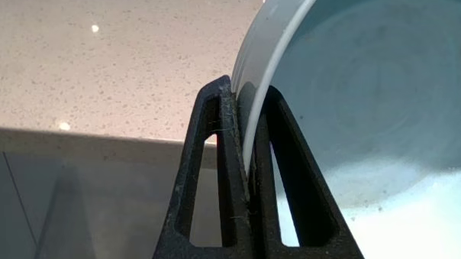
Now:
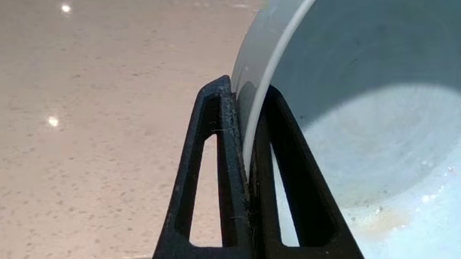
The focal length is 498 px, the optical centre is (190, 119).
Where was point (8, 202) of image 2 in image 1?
[58, 85]
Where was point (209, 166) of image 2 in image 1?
hidden
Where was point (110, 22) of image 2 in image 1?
out of view
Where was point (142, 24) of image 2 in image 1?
out of view
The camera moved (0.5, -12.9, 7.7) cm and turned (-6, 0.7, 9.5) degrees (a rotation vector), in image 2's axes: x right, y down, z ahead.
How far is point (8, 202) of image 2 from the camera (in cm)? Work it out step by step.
Match in image 1: (58, 85)
Lens distortion: small
Without the rotation = (58, 85) rotated by (6, -0.7, -9.5) degrees = (42, 55)
Parallax in y = 55 - 202 = -147 px
Pixels from centre = 55 - 119 = -64 px
Depth = (focal length * move down - pixels from centre * move ahead) / parallax = (498 * (-12.9) - (-64) * 7.7) / (-147) = (-6424.2 - (-492.8)) / (-147) = -5931.4 / (-147) = 40.3 cm
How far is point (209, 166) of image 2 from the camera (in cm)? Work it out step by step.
Match in image 1: hidden, so can't triangulate
Estimated depth ≈ 41.7 cm
